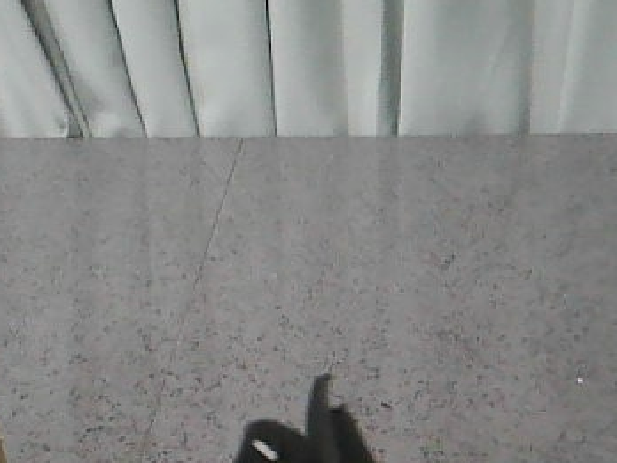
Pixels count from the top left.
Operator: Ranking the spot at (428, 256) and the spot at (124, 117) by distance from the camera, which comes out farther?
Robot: The spot at (124, 117)
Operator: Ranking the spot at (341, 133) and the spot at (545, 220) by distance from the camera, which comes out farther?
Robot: The spot at (341, 133)
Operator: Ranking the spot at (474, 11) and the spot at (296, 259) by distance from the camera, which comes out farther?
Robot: The spot at (474, 11)
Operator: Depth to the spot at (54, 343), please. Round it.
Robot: 20 inches
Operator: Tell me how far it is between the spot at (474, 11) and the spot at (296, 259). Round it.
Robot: 11 inches
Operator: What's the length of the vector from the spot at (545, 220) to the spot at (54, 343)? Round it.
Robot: 14 inches
